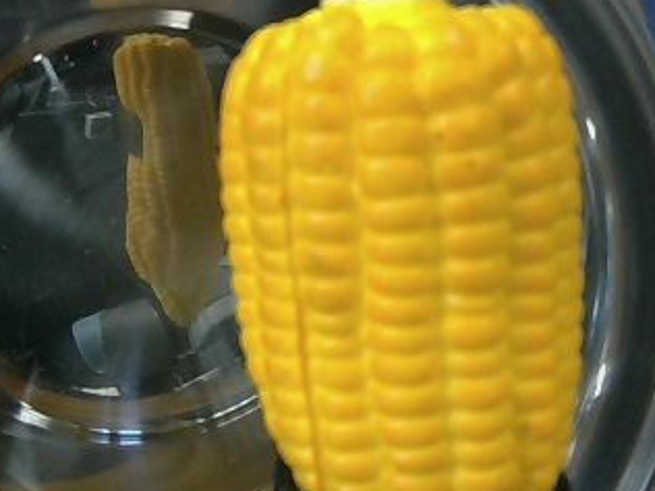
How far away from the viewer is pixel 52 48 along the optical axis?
10.73 inches

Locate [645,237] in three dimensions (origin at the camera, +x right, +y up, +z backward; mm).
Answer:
(73, 2, -221)

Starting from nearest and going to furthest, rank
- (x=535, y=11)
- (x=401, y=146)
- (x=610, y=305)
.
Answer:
(x=401, y=146) → (x=535, y=11) → (x=610, y=305)

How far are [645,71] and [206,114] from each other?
132 millimetres

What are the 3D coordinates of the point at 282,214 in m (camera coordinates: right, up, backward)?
(-0.006, 0.004, -0.120)

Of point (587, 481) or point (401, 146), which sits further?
point (587, 481)

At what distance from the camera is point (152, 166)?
0.956ft

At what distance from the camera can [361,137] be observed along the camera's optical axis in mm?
111

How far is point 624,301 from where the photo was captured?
23.1cm

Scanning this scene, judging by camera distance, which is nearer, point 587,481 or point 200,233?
point 587,481

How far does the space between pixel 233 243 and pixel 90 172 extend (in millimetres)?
174

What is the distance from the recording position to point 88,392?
315mm

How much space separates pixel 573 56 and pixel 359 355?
4.25 inches

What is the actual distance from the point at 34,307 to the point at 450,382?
21.1 cm

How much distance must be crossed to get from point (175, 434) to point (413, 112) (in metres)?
0.23

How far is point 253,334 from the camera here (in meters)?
0.13

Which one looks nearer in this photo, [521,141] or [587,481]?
[521,141]

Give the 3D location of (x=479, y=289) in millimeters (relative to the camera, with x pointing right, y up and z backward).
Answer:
(18, -5, -117)

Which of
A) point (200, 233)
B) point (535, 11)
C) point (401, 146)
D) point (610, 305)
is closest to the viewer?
point (401, 146)

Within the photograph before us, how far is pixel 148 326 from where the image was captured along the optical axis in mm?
312

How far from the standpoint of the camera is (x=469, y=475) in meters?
0.12

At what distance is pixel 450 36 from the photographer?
11.3 cm
